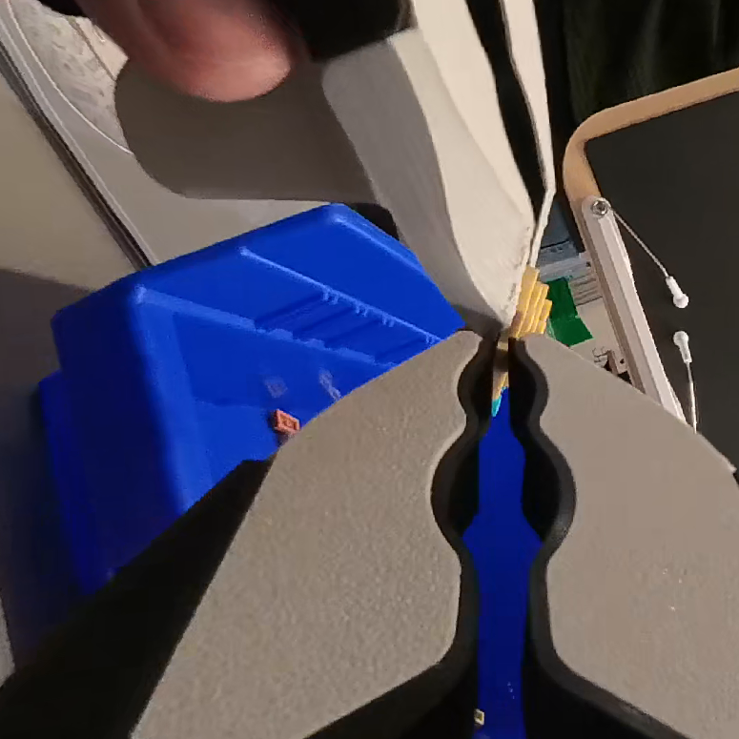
the spot at pixel (348, 629) distance to camera: 75 millimeters
the spot at pixel (112, 135) distance to camera: 311 millimeters
the spot at pixel (58, 211) distance to camera: 275 millimeters
the spot at pixel (534, 568) distance to camera: 79 millimeters
the spot at pixel (721, 662) distance to camera: 67 millimeters
